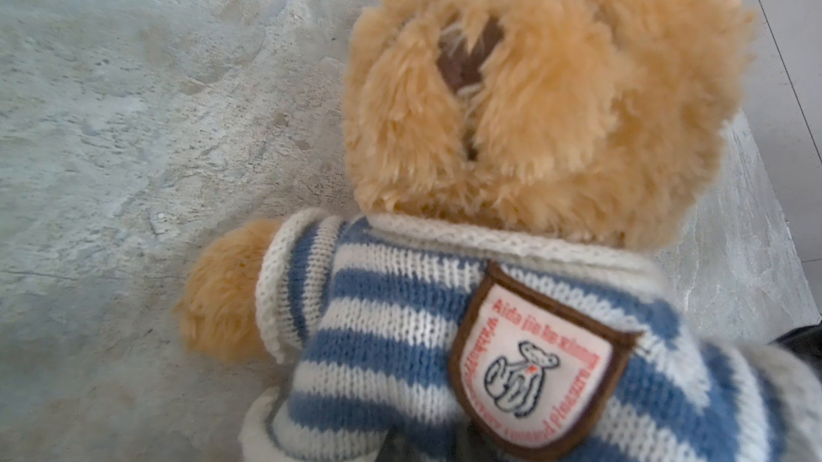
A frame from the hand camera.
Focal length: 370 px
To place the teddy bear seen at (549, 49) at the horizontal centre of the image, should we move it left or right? left
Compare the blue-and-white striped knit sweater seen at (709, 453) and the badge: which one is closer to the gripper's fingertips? badge
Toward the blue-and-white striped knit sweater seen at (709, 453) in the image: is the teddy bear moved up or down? down
